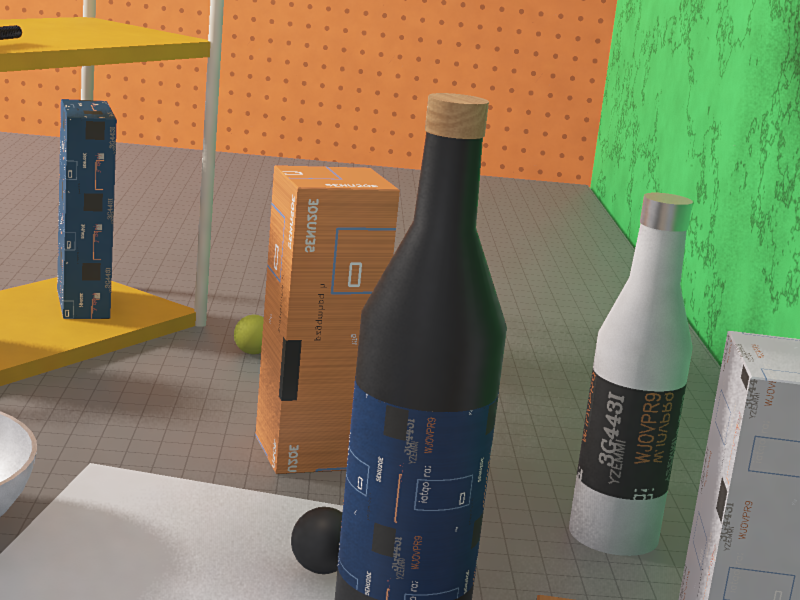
the box near (318, 308) depth from viewpoint: 34.8 inches.
the ball near (249, 334) depth from viewpoint: 43.9 inches.
the bottle near (426, 386) depth from viewpoint: 25.6 inches.
point (625, 415) depth from viewpoint: 32.4 inches.
point (697, 252) depth from viewpoint: 53.5 inches.
point (791, 128) depth from viewpoint: 43.6 inches.
viewer distance to point (341, 597): 28.0 inches.
more distant: point (223, 100) or point (306, 438): Point (223, 100).
